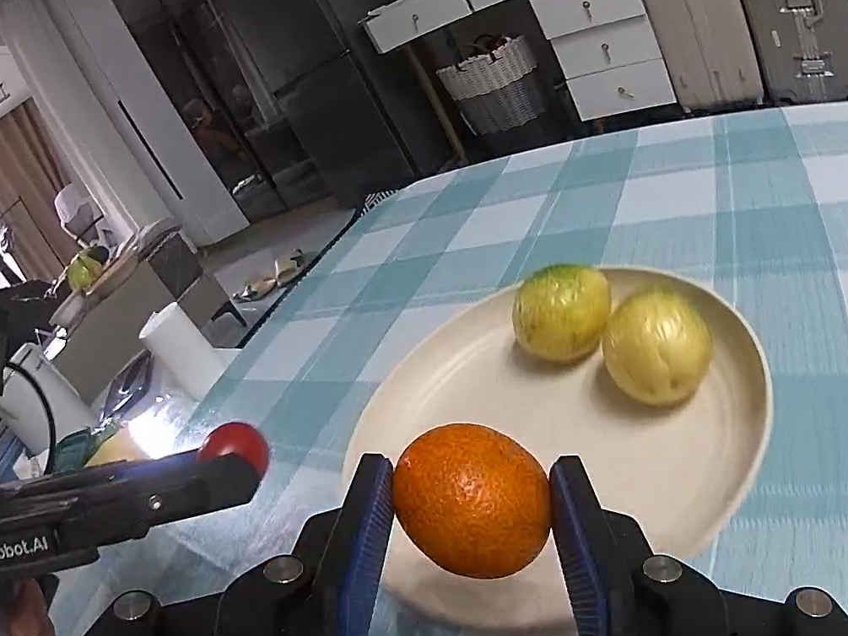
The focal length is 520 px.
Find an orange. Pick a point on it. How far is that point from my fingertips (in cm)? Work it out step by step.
Where the fingertips would meet: pixel (474, 489), depth ≈ 12.9 cm
Orange: pixel (470, 501), depth ≈ 11.6 cm
Ahead = object depth - fingertip depth = 11.6 - 12.9 = -1.3 cm
Right of the fingertips ≈ -0.1 cm
Down from the fingertips ≈ -0.1 cm
Distance = √(ahead² + right² + down²) = √((-1.3)² + (-0.1)² + (-0.1)²) = 1.3 cm
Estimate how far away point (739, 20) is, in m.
1.16
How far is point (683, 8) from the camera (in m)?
1.22
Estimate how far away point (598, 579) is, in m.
0.08
